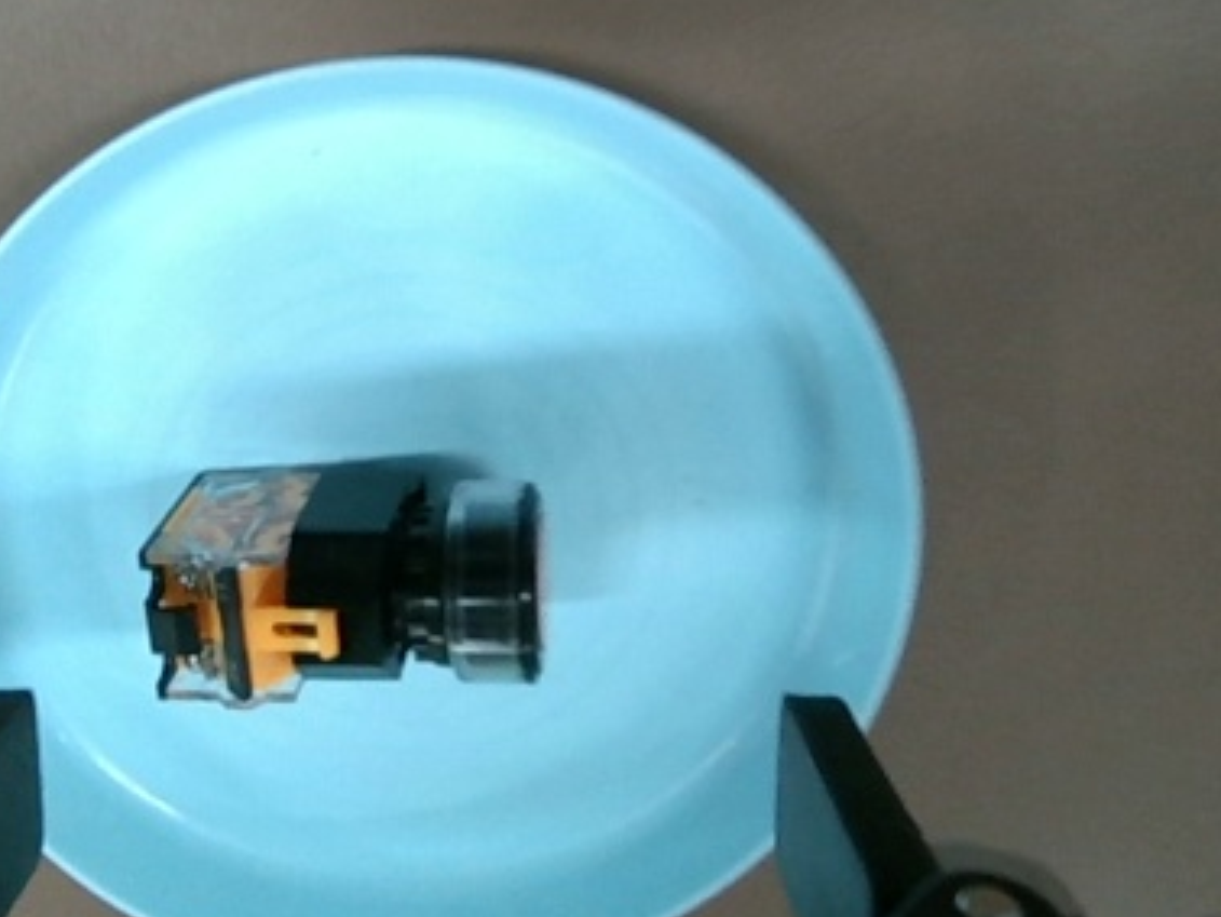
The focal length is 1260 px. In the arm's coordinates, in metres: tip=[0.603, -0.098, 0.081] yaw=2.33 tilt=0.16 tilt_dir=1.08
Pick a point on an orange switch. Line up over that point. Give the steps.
Orange switch: at (348, 584)
Where the gripper would land: (410, 592)
Gap right in the image ≈ -0.011 m
Gap up in the image ≈ 0.003 m
Image right, in the arm's axes = (cos(yaw), sin(yaw)) = (cos(2.33), sin(2.33)) = (-0.688, 0.725)
Image up, in the arm's axes = (-sin(yaw), cos(yaw)) = (-0.725, -0.688)
Move = gap right * image right + gap up * image up = -0.011 * (-0.688, 0.725) + 0.003 * (-0.725, -0.688) = (0.005, -0.010) m
New position = tip + move = (0.603, -0.098) + (0.005, -0.010) = (0.608, -0.108) m
Length of the move = sqrt(0.005^2 + (-0.010)^2) = 0.011 m
Lined up before moving (within 0.02 m)? 0.011 < 0.02, so yes
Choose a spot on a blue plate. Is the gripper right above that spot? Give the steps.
Blue plate: at (412, 212)
Where the gripper would land: (410, 592)
Gap right in the image ≈ 0.002 m
Gap up in the image ≈ 0.060 m
Image right, in the arm's axes = (cos(yaw), sin(yaw)) = (cos(2.33), sin(2.33)) = (-0.688, 0.725)
Image up, in the arm's axes = (-sin(yaw), cos(yaw)) = (-0.725, -0.688)
Move = gap right * image right + gap up * image up = 0.002 * (-0.688, 0.725) + 0.060 * (-0.725, -0.688) = (-0.045, -0.040) m
New position = tip + move = (0.603, -0.098) + (-0.045, -0.040) = (0.558, -0.138) m
Length of the move = sqrt((-0.045)^2 + (-0.040)^2) = 0.060 m
Lined up (within 0.02 m)? 0.060 >= 0.02, so no
